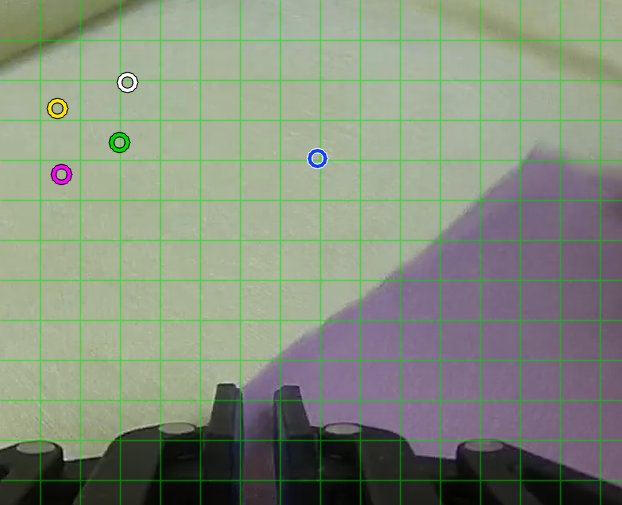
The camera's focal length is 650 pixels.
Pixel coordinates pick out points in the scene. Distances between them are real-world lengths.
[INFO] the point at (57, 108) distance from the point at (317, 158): 16.7 centimetres
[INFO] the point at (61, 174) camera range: 32.3 centimetres
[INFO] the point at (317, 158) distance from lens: 33.8 centimetres
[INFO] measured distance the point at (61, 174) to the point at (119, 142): 3.9 centimetres
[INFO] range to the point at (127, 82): 39.2 centimetres
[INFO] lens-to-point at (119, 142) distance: 34.5 centimetres
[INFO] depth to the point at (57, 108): 36.9 centimetres
